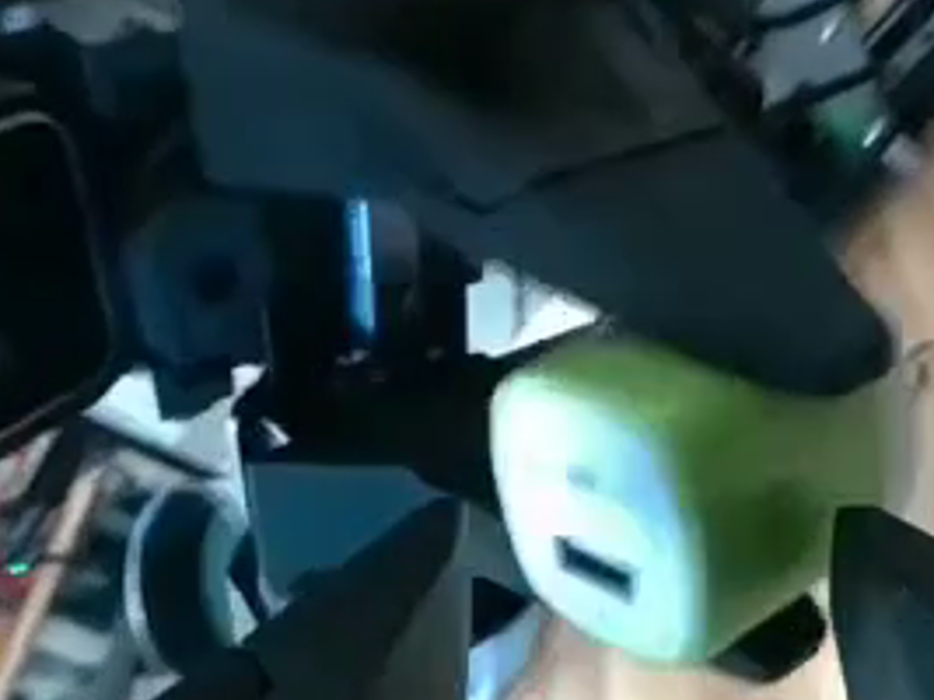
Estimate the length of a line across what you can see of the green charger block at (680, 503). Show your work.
True size ≈ 3.1 cm
Endpoints: (655, 663), (703, 366)
Apparent size = √((703 - 655)² + (663 - 366)²) = 301 px
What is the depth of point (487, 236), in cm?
11.9
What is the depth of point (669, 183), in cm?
11.3
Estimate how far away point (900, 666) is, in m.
0.086
